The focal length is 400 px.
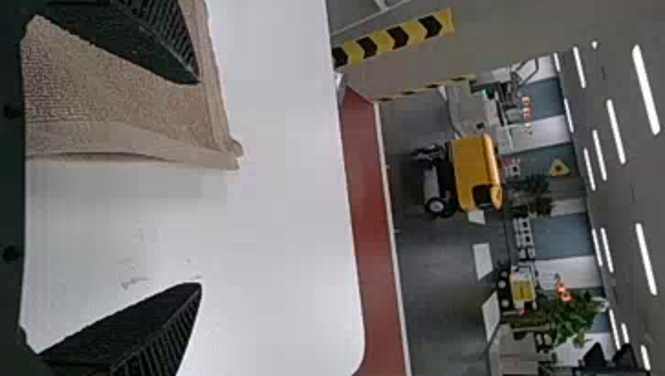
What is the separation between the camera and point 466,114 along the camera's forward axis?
22.180ft

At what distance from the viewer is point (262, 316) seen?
360mm

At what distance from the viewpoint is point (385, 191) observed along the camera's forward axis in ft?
10.37

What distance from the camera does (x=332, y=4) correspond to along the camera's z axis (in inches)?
94.35

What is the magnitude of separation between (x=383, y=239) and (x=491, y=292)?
5.60 m

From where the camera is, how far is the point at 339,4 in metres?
2.37

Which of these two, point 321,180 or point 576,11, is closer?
point 321,180

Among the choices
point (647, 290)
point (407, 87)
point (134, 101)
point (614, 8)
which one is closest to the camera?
point (134, 101)

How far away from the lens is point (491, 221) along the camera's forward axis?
30.689ft

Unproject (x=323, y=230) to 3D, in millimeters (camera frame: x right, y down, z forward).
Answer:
(-10, 50, 475)

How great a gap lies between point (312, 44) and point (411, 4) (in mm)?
1871

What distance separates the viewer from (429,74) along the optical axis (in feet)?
8.78

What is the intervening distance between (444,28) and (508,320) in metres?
7.34

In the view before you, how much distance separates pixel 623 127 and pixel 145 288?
8547 mm

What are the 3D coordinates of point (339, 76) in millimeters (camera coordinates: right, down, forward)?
(45, -637, 2256)

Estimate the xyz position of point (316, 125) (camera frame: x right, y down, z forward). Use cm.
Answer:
(-2.0, -7.9, 50.6)

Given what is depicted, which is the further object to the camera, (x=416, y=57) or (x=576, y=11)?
(x=416, y=57)

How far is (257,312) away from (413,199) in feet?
11.82

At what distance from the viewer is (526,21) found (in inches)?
82.92

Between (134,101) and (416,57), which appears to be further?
(416,57)

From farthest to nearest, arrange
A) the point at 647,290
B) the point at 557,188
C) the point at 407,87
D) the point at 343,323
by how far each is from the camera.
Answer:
the point at 557,188
the point at 647,290
the point at 407,87
the point at 343,323

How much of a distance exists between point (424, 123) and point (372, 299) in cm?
279.9

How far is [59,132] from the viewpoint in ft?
0.62
